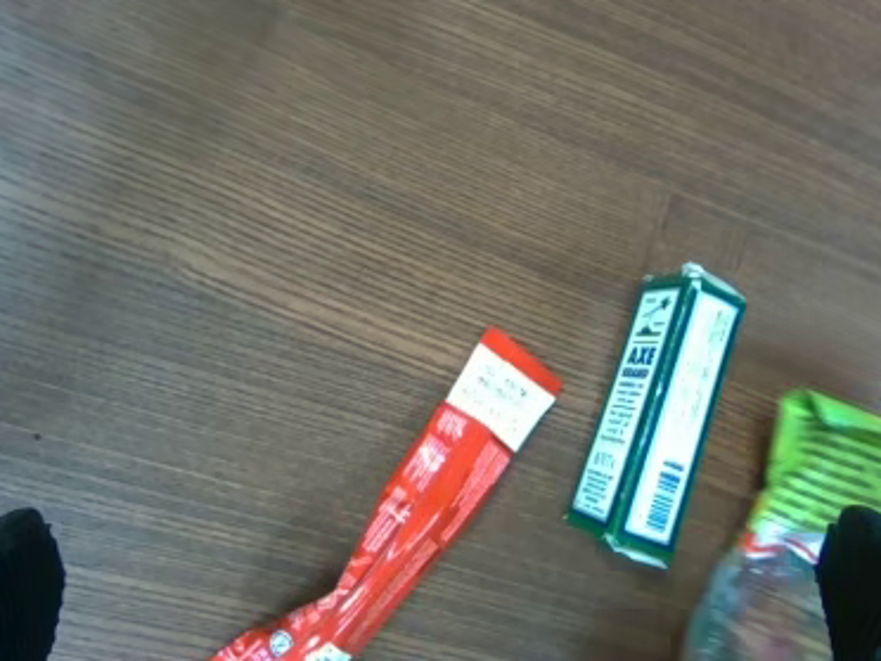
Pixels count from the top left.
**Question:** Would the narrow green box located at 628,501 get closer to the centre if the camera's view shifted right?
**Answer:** Yes.

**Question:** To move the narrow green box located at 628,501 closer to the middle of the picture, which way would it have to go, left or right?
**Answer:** Left.

